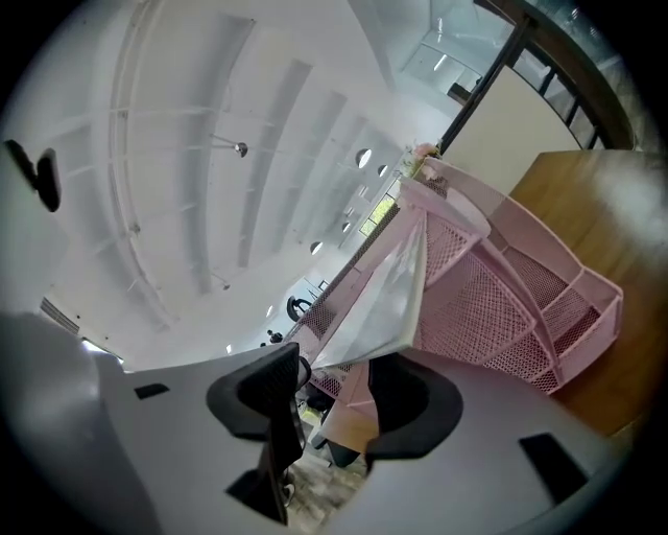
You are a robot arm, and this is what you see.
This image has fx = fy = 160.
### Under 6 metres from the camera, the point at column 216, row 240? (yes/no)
yes

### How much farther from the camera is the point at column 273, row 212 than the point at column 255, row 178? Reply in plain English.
Looks like 1.15 metres.

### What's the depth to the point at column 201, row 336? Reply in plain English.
Roughly 3.36 metres.

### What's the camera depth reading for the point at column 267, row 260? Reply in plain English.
Approximately 5.16 metres.

